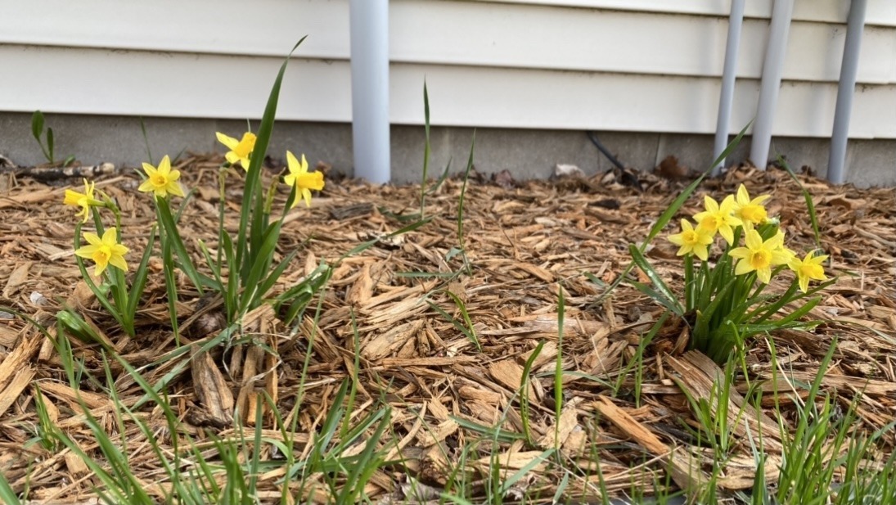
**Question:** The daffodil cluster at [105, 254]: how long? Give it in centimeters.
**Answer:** 17.1 cm

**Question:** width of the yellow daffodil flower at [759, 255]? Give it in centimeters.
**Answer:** 5.3 cm

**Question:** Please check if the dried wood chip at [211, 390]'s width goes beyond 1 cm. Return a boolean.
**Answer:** True

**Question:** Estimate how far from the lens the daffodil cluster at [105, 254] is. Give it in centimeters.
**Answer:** 83.7 cm

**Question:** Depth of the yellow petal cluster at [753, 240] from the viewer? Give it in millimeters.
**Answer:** 833 mm

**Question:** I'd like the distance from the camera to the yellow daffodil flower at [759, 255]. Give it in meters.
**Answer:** 0.830 m

